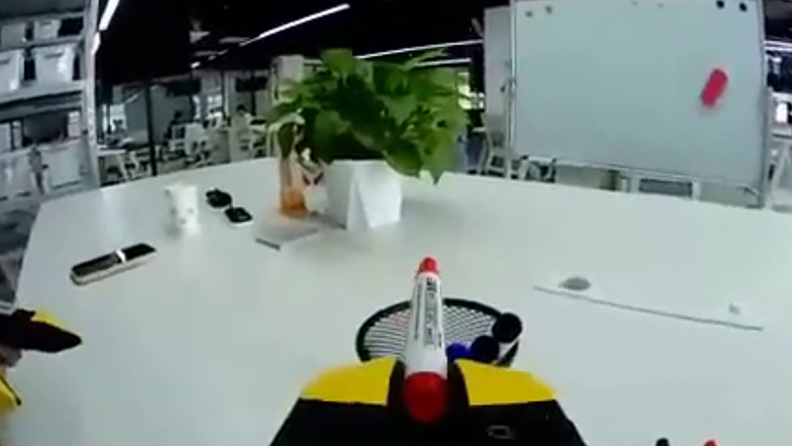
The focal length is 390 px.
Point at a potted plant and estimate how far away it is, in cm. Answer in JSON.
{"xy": [375, 122], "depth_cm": 62.4}
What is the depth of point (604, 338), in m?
0.334
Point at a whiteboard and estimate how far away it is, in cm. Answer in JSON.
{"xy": [612, 69], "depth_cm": 110.7}
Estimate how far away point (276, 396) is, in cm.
27.7
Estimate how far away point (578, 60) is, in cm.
117.6
